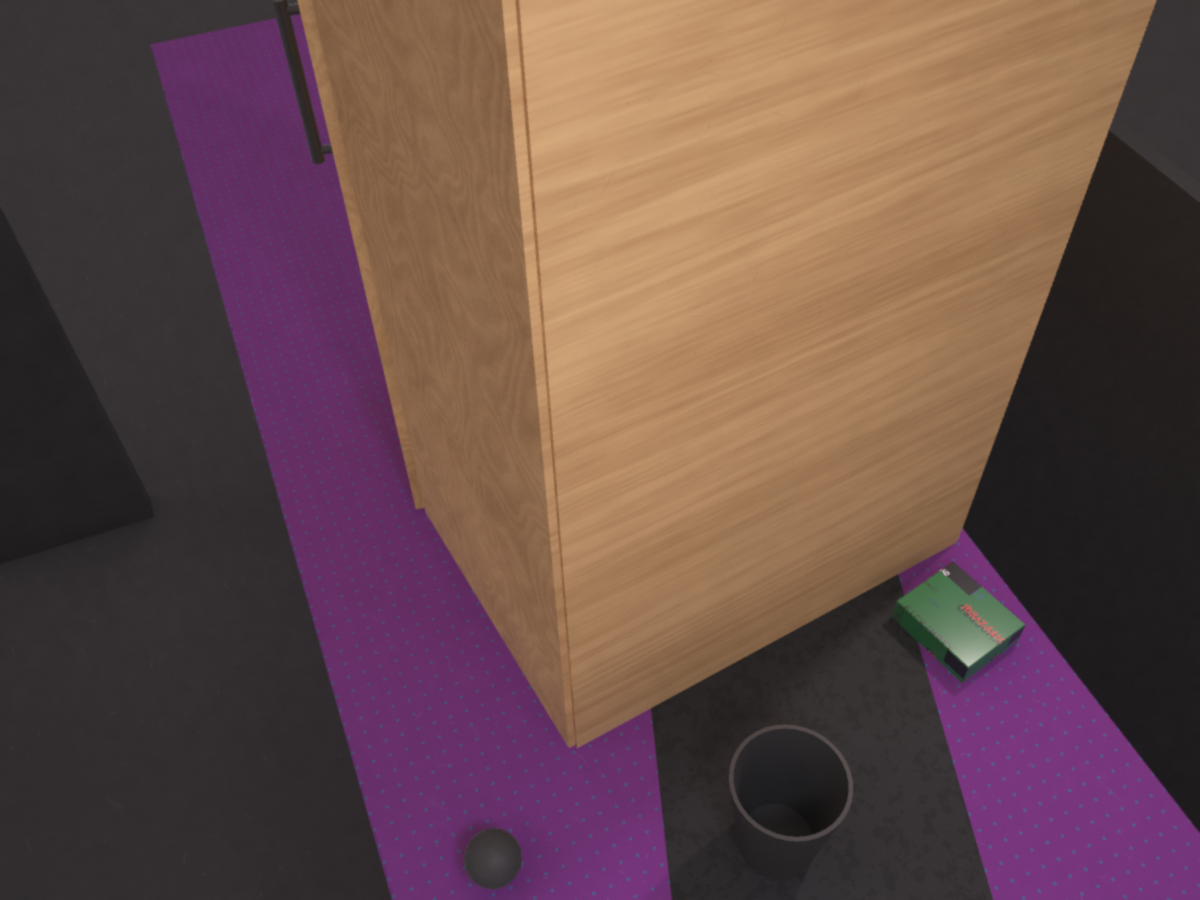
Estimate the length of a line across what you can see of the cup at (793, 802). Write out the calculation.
Actual size: about 10.5 cm
Edges: (783, 725), (802, 871)
Size in the image = sqrt((802 - 783)^2 + (871 - 725)^2) = 147 px
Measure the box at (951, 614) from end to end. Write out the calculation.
Actual size: about 8.5 cm
Edges: (920, 584), (995, 656)
Size in the image = sqrt((995 - 920)^2 + (656 - 584)^2) = 104 px
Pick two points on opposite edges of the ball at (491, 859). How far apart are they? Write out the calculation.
Actual size: about 4.1 cm
Edges: (464, 859), (521, 859)
Size in the image = 521 - 464 = 57 px
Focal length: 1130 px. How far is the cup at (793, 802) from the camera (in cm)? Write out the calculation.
Distance from the camera = focal length * actual size / size in the image = 1130 * 10.5 / 147 = 80.7 cm
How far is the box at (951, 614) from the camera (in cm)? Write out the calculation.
Distance from the camera = focal length * actual size / size in the image = 1130 * 8.5 / 104 = 92.4 cm
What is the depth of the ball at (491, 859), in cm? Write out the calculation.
Distance from the camera = focal length * actual size / size in the image = 1130 * 4.1 / 57 = 81.3 cm
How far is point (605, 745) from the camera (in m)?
0.917
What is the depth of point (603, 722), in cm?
91.0
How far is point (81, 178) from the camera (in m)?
2.698
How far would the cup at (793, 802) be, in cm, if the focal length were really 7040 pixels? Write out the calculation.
Distance from the camera = focal length * actual size / size in the image = 7040 * 10.5 / 147 = 502.9 cm
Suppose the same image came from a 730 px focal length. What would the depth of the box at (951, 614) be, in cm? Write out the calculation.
Distance from the camera = focal length * actual size / size in the image = 730 * 8.5 / 104 = 59.7 cm
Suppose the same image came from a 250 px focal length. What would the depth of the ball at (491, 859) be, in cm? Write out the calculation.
Distance from the camera = focal length * actual size / size in the image = 250 * 4.1 / 57 = 18.0 cm
